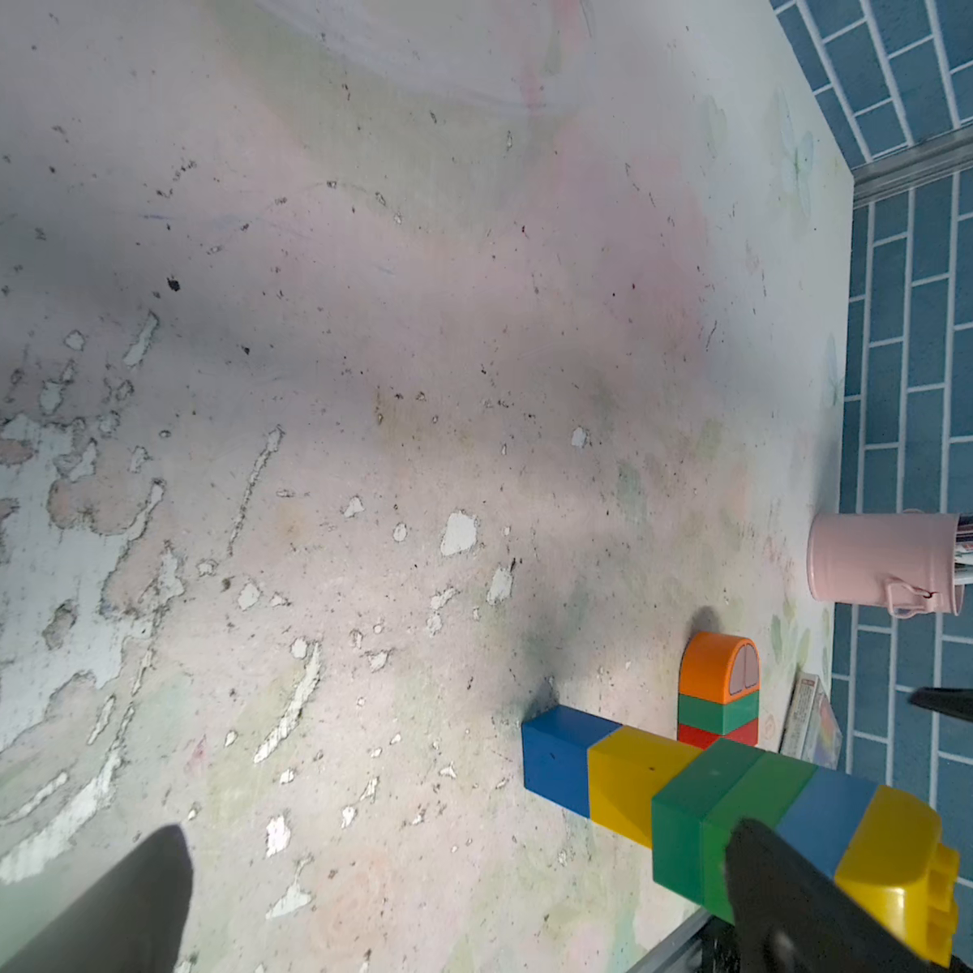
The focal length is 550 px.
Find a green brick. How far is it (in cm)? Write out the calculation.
Position in the image: (683, 802)
Opposite edges: (663, 885), (721, 741)
Size in the image = sqrt((721 - 663)**2 + (885 - 741)**2) = 155 px
Real size ~ 6.0 cm
Depth = focal length * real size / size in the image = 550 * 6.0 / 155 = 21.3 cm
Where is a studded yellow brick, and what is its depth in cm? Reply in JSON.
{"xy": [634, 761], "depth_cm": 23.4}
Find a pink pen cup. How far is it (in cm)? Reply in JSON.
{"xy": [877, 559], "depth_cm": 53.8}
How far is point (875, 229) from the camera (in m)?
0.730
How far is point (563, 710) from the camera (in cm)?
27.9
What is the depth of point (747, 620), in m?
0.468
